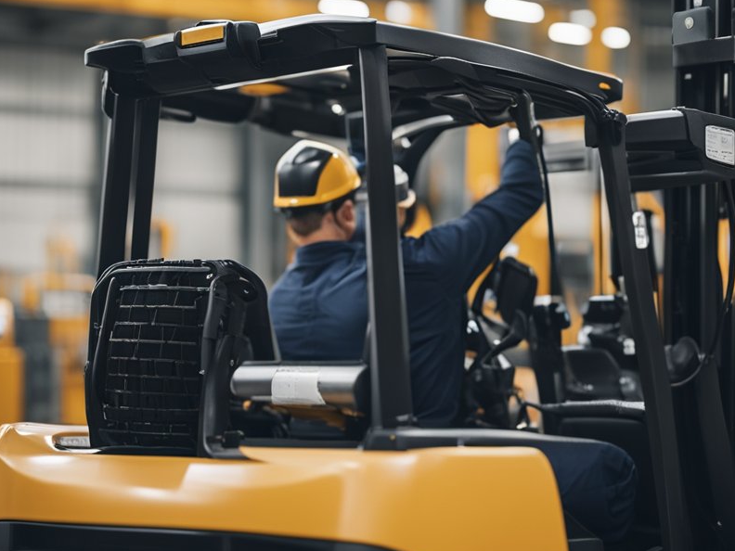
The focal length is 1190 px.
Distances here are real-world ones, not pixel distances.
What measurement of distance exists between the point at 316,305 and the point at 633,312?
0.82 m

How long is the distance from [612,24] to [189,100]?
43.3 ft

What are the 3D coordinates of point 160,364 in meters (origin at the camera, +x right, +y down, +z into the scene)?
(-0.47, 0.20, 2.73)

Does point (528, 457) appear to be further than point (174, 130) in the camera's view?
No

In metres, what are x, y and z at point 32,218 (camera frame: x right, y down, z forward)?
(-5.48, -0.94, 19.83)

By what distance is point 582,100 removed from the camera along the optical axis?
2976 mm

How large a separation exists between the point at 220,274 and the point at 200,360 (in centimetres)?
19

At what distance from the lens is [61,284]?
14685 mm

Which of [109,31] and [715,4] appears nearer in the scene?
[715,4]

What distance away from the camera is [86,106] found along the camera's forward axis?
20524 mm

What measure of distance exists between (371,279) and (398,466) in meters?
0.39

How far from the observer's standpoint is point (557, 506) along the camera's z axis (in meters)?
2.56

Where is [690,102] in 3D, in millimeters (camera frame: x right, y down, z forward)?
(1010, -541, 3644)

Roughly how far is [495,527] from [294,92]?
2044 millimetres

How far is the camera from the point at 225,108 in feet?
12.9

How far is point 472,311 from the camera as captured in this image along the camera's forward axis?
3754mm

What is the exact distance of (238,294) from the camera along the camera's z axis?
273cm

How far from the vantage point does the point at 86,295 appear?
14.0 m

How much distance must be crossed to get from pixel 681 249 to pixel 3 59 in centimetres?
1792

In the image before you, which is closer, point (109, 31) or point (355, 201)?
point (355, 201)

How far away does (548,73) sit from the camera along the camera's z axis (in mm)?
2905

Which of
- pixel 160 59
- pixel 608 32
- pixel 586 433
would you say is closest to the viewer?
pixel 160 59

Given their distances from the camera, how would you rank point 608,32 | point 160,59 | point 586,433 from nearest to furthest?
point 160,59 < point 586,433 < point 608,32
